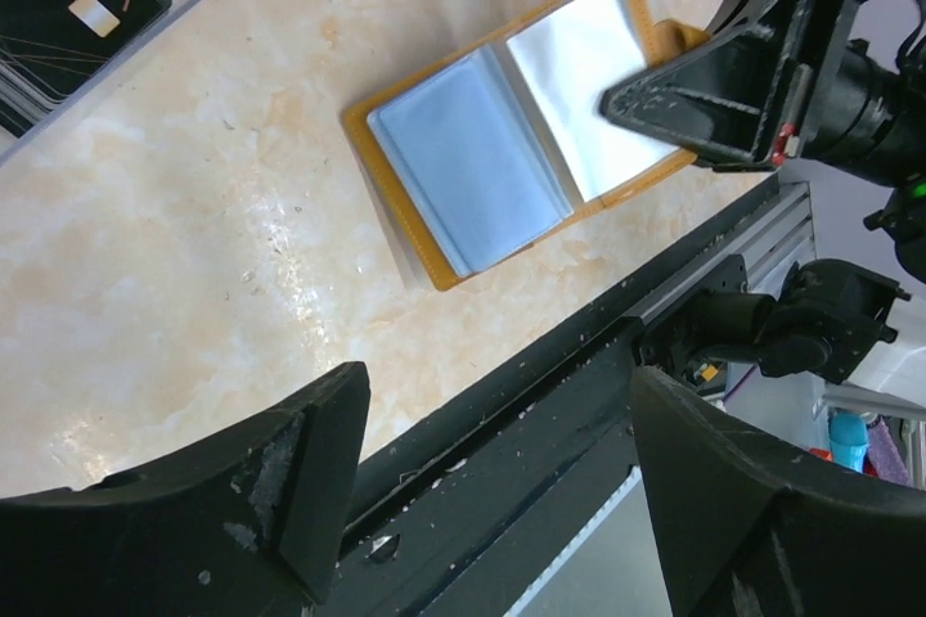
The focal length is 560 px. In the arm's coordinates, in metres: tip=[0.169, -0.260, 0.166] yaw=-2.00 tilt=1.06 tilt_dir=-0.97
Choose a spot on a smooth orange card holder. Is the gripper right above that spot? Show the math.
Smooth orange card holder: pixel (669, 37)
Spot straight below the gripper: (276, 344)
Offset right in the picture ≈ 0.152 m
Offset up in the picture ≈ 0.152 m
Picture right, in the arm's axes = (cos(yaw), sin(yaw)) = (cos(-2.00), sin(-2.00)) = (-0.416, -0.909)
Picture up, in the arm's axes = (-sin(yaw), cos(yaw)) = (0.909, -0.416)
Move = offset right · picture right + offset up · picture up = 0.152 · (-0.416, -0.909) + 0.152 · (0.909, -0.416) = (0.075, -0.201) m
Target = tip + move = (0.169, -0.260) + (0.075, -0.201) = (0.244, -0.461) m
Distance to move = √(0.075² + (-0.201)²) = 0.215 m
Lined up (within 0.02 m)? 0.215 ≥ 0.02, so no
